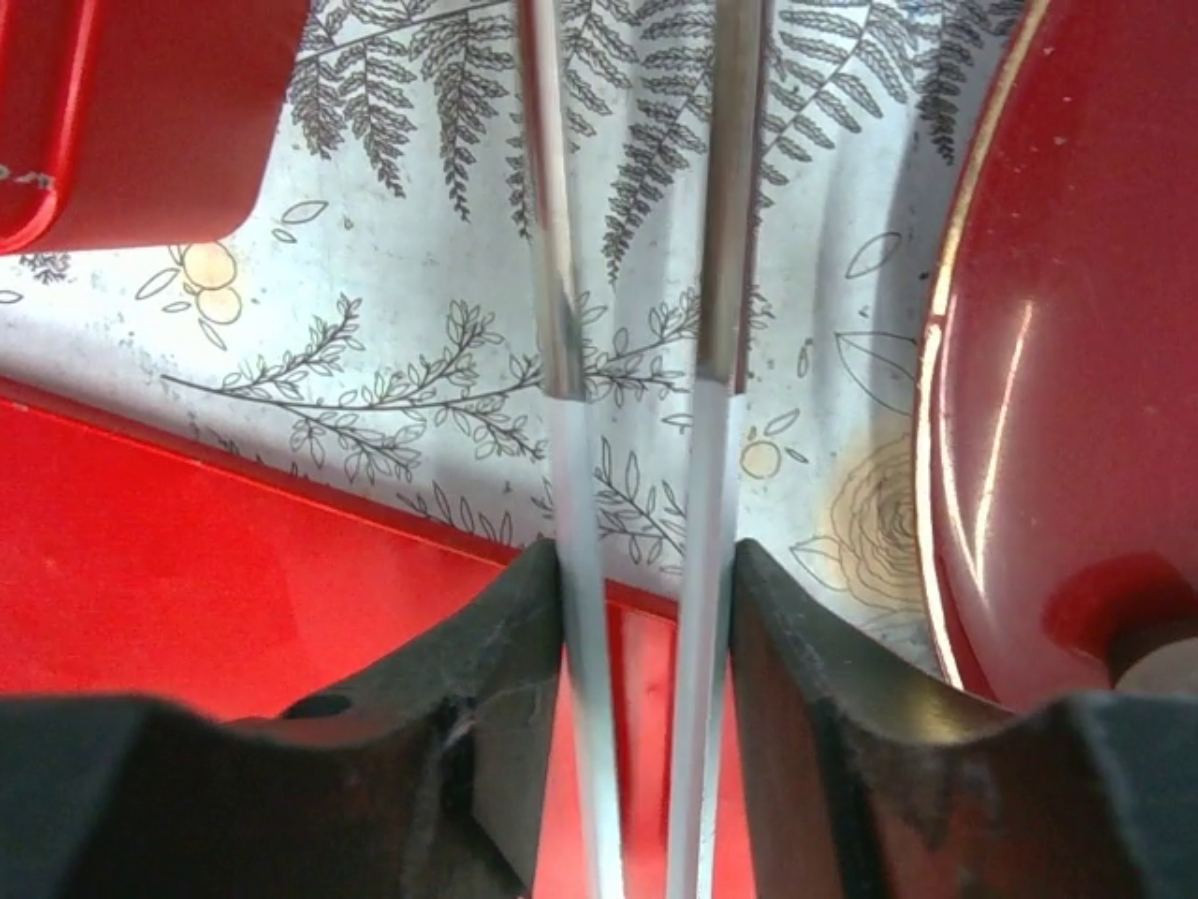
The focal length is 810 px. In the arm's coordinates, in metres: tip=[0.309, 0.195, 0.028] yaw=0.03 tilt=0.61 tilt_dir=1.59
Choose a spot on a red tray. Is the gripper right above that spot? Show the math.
Red tray: pixel (88, 557)
Where the gripper would land: (646, 516)
Error right in the picture ≈ -0.120 m
Error up in the picture ≈ -0.007 m
Picture right, in the arm's axes = (cos(yaw), sin(yaw)) = (cos(0.03), sin(0.03)) = (1.000, 0.030)
Picture up, in the arm's axes = (-sin(yaw), cos(yaw)) = (-0.030, 1.000)
Move = error right × picture right + error up × picture up = -0.120 × (1.000, 0.030) + (-0.007) × (-0.030, 1.000) = (-0.120, -0.011) m
New position = tip + move = (0.309, 0.195) + (-0.120, -0.011) = (0.189, 0.184) m
Distance to move = √((-0.120)² + (-0.011)²) = 0.121 m
Lined up (within 0.02 m)? 0.121 ≥ 0.02, so no
